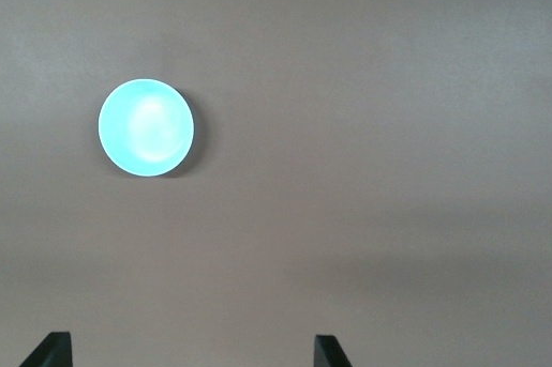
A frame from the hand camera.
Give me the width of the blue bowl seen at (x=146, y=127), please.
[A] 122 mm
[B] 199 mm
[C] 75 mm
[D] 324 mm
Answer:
A
